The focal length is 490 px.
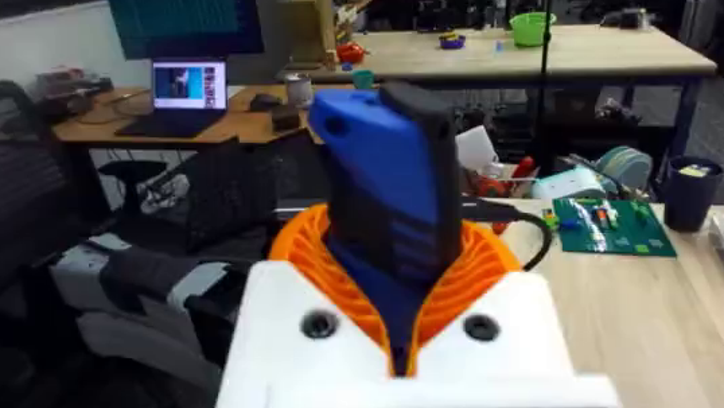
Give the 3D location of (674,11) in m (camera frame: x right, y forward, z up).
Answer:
(2.610, 3.956, 1.610)

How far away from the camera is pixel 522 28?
6.388ft

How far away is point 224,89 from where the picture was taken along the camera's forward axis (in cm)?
159.1

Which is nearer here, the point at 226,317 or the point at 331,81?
the point at 226,317

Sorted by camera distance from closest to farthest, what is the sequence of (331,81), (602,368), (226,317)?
(226,317) < (602,368) < (331,81)

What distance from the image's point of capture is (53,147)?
1.39 m

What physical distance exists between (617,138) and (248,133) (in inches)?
53.50

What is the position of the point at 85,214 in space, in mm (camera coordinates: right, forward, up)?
(-799, 1464, -31)

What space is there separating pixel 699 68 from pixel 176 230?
174.6cm

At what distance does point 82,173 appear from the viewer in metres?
1.53

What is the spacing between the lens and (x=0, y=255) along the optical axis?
1193 mm

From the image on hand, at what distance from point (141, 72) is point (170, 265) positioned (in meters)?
2.22

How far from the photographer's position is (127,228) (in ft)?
5.21

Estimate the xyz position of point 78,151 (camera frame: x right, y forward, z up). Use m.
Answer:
(-0.859, 1.533, 0.160)

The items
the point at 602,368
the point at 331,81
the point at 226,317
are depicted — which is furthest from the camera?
the point at 331,81

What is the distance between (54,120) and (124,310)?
5.002 feet

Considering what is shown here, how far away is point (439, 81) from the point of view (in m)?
1.78

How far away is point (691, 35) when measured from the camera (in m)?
3.77

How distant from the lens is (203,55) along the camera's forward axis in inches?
67.01

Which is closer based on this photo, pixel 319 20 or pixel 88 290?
pixel 88 290

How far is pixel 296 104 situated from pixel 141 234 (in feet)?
2.06

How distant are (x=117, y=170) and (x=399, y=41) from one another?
1358 millimetres
